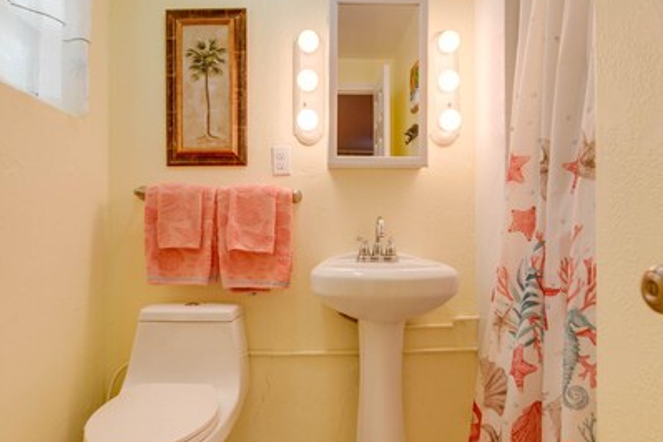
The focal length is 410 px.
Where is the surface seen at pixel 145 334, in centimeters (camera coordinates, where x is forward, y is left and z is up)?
(136, 64, -39)

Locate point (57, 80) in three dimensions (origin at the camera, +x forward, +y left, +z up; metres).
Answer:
(1.26, 0.87, 0.44)

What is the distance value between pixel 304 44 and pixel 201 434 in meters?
1.32

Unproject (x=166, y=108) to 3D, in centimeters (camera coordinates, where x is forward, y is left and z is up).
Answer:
(153, 63, 43)

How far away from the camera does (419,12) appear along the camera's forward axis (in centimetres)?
154

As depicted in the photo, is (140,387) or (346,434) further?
(346,434)

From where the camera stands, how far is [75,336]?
4.27 feet

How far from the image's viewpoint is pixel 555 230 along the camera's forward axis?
104cm

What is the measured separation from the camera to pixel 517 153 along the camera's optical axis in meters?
1.19

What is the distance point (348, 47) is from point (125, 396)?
141cm

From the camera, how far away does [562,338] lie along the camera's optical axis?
1.00m

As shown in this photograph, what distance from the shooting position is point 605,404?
796 mm

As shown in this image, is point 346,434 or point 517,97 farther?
point 346,434

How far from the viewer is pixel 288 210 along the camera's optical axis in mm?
1453

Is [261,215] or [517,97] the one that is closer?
[517,97]

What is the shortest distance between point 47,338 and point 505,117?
1570mm

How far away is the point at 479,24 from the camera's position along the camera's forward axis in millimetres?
1547

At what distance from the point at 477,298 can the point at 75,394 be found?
1436 mm

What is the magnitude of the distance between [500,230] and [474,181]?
12.7 inches

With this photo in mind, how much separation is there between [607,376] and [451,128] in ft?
3.25

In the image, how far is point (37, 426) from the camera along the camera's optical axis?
1117 millimetres
